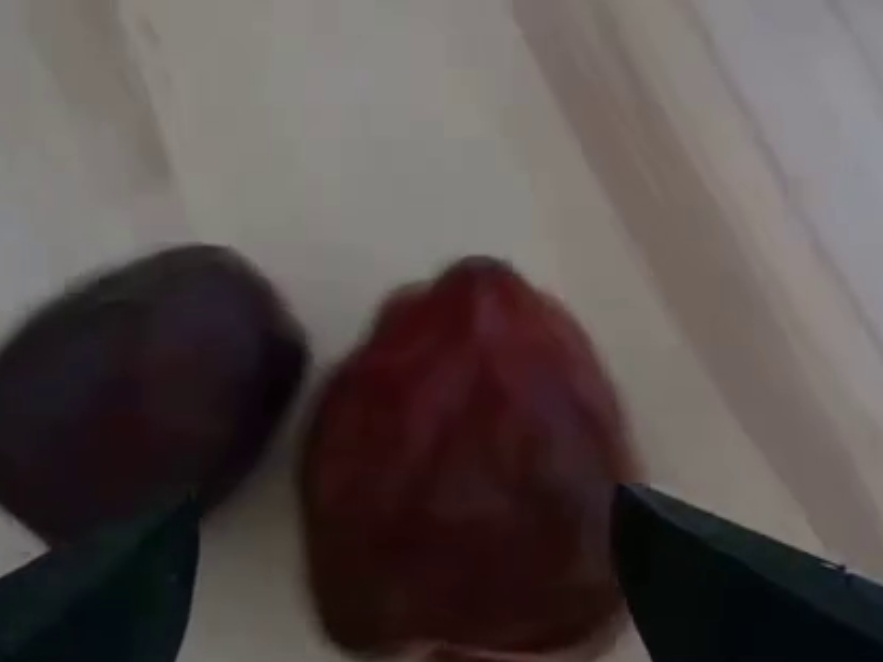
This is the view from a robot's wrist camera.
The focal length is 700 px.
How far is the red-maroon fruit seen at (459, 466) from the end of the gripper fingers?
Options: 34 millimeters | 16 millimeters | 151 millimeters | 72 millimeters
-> 16 millimeters
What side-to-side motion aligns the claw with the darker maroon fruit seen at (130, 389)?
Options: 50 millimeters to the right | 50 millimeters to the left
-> 50 millimeters to the left
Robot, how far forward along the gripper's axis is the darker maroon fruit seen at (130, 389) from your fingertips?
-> 26 millimeters
